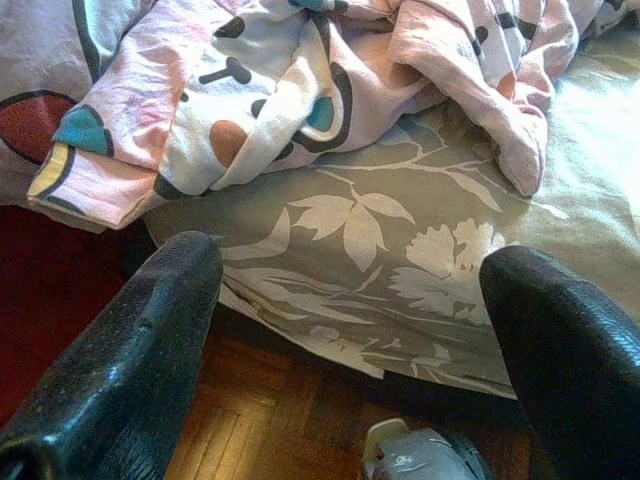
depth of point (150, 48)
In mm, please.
296 mm
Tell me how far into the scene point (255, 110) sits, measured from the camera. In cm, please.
26.0 cm
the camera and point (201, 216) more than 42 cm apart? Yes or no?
no
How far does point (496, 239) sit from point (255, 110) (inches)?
7.4 in
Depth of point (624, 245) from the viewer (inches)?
10.5 in
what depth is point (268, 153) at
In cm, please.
26.4 cm
